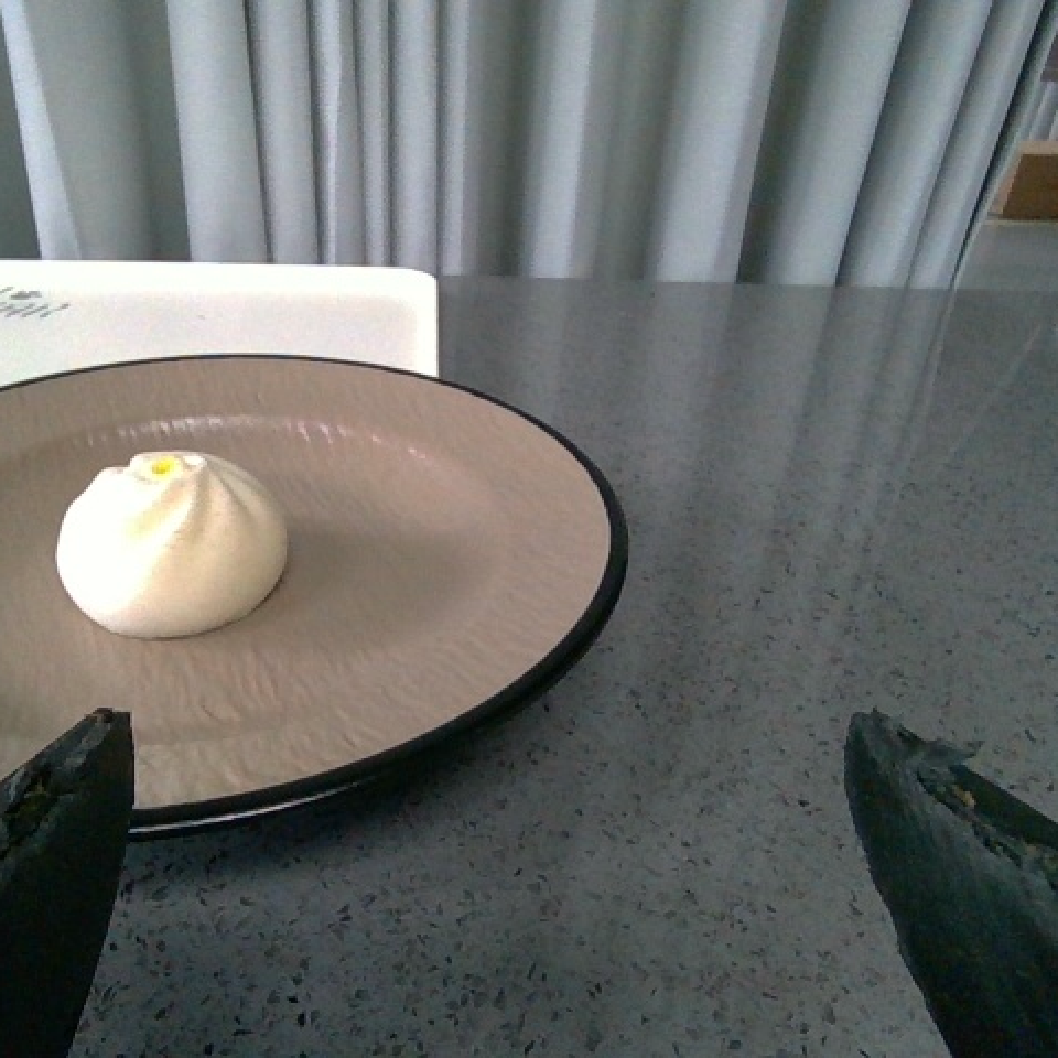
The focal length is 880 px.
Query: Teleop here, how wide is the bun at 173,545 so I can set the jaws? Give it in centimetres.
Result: About 5.9 centimetres
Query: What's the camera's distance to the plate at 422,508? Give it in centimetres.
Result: About 27.2 centimetres
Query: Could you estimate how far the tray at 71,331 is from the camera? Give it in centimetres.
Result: About 52.1 centimetres
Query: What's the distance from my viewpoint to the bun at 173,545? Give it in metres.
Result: About 0.211 metres
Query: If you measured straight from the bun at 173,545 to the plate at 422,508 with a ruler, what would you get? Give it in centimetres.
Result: About 8.7 centimetres
